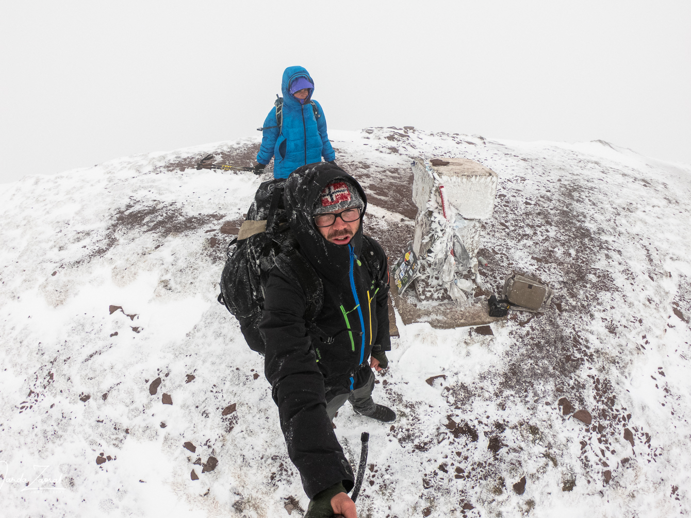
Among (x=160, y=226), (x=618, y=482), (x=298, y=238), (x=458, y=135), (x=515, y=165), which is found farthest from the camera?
(x=458, y=135)

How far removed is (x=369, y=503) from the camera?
339 cm

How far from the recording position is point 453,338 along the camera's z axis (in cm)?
484

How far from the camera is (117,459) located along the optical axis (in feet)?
12.5

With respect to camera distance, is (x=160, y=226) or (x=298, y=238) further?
(x=160, y=226)

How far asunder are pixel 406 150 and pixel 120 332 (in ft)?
32.7

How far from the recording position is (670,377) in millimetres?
4837

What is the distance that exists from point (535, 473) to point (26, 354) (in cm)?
723

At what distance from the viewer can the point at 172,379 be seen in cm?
437

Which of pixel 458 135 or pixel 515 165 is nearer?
pixel 515 165

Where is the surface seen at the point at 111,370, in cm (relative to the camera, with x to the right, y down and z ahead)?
(-335, 160, 452)

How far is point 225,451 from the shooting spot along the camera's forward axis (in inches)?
148

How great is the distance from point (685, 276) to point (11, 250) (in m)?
13.8

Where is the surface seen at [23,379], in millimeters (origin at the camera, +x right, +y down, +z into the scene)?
(-4694, 1748, 4589)

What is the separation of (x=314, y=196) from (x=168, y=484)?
378 centimetres

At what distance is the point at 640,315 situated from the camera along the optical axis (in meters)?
5.53

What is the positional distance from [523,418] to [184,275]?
5581mm

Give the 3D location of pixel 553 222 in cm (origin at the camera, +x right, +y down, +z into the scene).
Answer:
(494, -87, 767)

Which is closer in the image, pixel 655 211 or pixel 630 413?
pixel 630 413

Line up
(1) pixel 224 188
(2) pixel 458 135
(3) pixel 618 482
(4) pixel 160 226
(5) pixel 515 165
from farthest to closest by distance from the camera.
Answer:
1. (2) pixel 458 135
2. (5) pixel 515 165
3. (1) pixel 224 188
4. (4) pixel 160 226
5. (3) pixel 618 482

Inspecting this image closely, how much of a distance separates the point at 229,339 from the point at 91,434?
195 centimetres

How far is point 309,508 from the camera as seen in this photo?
1.57m

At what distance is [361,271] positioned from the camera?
8.29 ft
